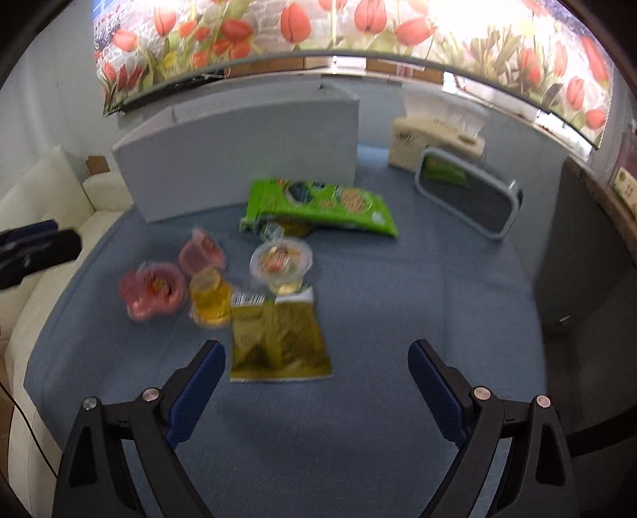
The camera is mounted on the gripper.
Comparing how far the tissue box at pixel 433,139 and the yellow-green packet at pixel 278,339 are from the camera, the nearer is the yellow-green packet.
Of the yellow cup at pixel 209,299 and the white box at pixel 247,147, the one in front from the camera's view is the yellow cup.
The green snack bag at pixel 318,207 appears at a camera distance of 22.4 centimetres.
